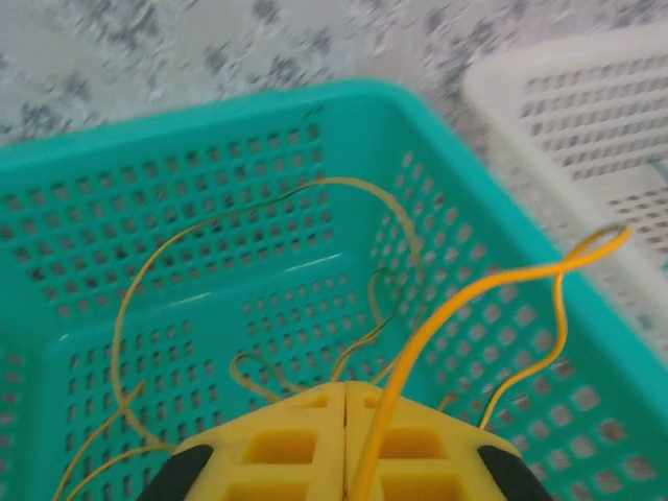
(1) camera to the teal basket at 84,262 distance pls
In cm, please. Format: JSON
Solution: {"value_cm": 22.0}
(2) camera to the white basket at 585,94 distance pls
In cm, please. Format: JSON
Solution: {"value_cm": 25.2}
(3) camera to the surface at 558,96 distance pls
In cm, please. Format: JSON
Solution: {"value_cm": 24.8}
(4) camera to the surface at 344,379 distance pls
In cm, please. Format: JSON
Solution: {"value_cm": 21.7}
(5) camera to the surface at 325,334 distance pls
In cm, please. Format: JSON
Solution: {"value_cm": 23.4}
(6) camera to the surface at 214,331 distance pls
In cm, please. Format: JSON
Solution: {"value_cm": 23.7}
